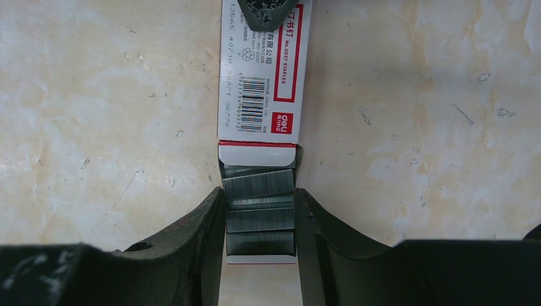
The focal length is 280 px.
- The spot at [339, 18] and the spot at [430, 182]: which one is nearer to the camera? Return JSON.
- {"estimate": "spot at [339, 18]"}
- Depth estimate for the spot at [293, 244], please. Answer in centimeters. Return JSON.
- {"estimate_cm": 15.1}
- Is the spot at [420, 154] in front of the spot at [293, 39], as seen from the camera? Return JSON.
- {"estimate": false}
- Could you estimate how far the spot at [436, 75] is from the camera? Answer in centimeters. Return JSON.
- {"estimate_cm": 14.5}
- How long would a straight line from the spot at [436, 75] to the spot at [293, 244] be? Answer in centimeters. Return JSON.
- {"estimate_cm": 11.9}
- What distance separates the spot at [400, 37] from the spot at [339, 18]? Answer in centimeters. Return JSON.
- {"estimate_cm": 3.3}
